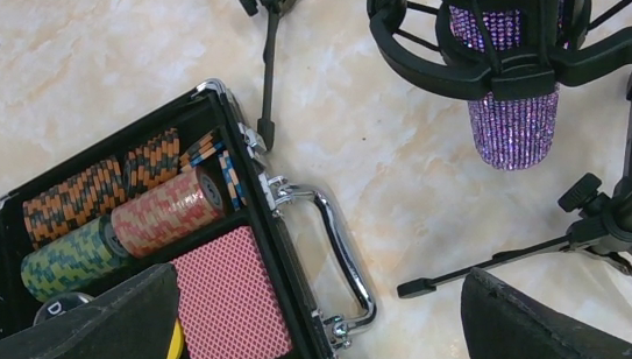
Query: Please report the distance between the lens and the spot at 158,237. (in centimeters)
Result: 33.0cm
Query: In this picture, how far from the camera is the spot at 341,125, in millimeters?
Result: 360mm
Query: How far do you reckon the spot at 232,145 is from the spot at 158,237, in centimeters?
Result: 7.8cm
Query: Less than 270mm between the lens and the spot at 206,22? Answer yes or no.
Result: No
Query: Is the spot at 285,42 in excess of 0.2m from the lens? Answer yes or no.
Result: Yes
